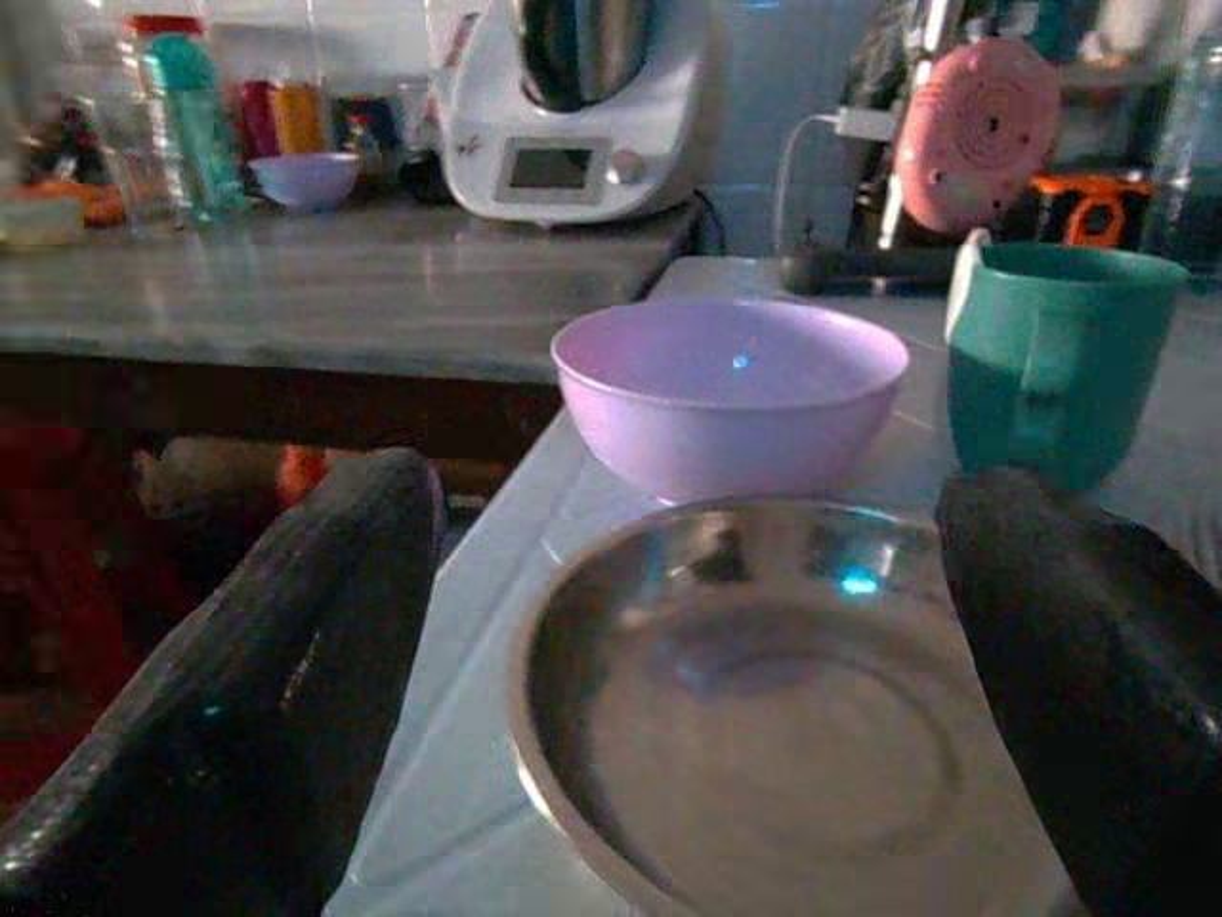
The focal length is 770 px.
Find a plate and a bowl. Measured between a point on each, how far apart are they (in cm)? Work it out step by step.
Plate: at (753, 725), depth ≈ 20.8 cm
Bowl: at (659, 362), depth ≈ 36.3 cm
Difference in the image plane ≈ 11.7 cm
Depth difference = 36.3 − 20.8 = 15.5 cm
Total distance = √(difference in the image plane² + depth difference²) = √(11.7² + 15.5²) = 19.4 cm
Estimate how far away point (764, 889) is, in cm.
16.4
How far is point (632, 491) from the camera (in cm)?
33.5
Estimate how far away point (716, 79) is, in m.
0.924
